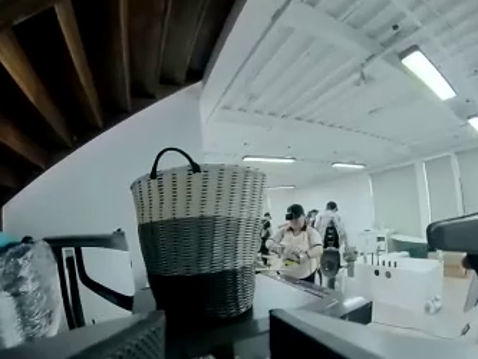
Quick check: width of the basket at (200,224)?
about 14.0 in
